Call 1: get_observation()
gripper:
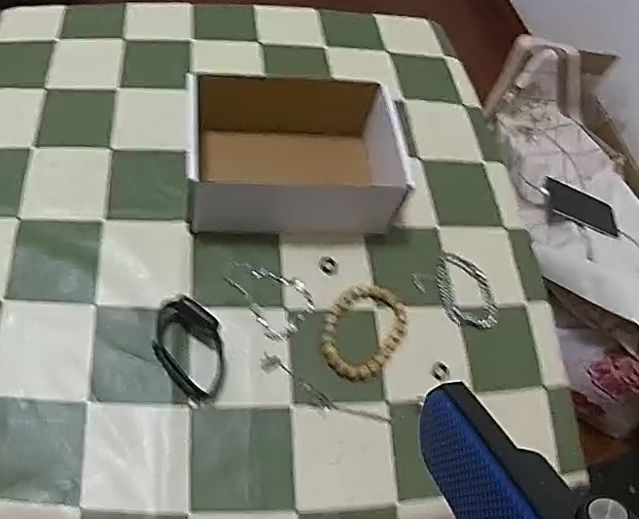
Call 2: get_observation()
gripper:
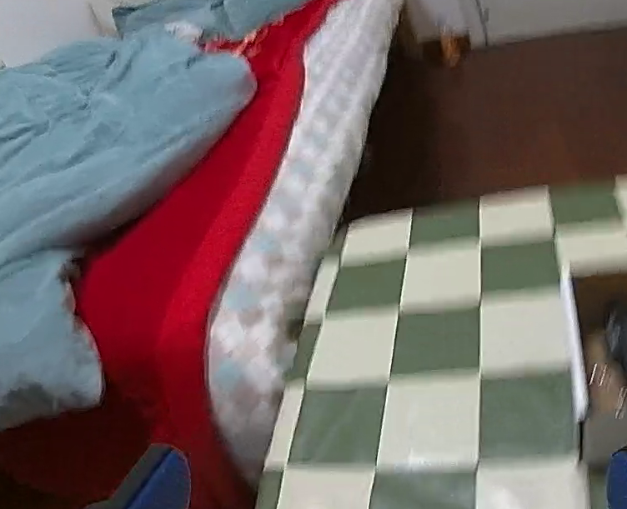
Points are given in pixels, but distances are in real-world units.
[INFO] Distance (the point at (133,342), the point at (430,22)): 2.152 metres
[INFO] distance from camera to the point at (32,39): 2.176 metres
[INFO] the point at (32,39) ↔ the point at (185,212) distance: 2.235 metres
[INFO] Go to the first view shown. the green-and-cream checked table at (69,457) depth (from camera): 0.385 metres
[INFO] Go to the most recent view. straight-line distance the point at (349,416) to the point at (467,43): 2.225 metres
